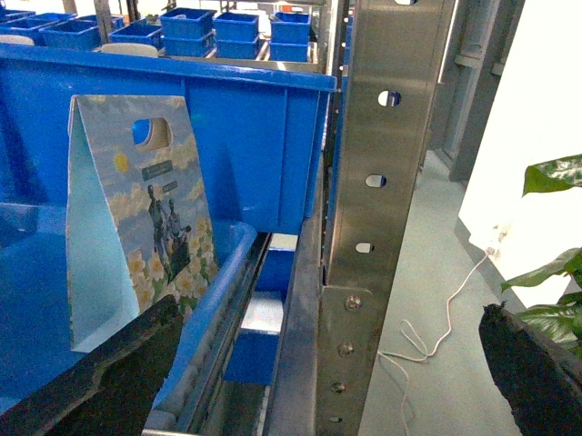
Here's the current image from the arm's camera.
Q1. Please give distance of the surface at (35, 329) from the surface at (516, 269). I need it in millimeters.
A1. around 1680 mm

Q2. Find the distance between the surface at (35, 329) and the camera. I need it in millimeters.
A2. around 266 mm

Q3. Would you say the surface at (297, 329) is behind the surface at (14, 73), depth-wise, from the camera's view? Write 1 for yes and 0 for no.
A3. 0

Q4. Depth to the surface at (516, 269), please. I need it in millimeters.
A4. around 1525 mm

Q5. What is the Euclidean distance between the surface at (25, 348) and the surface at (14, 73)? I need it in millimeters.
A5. around 280 mm

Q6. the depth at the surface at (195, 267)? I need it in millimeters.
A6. around 302 mm

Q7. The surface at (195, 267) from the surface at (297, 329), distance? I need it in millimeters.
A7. around 111 mm

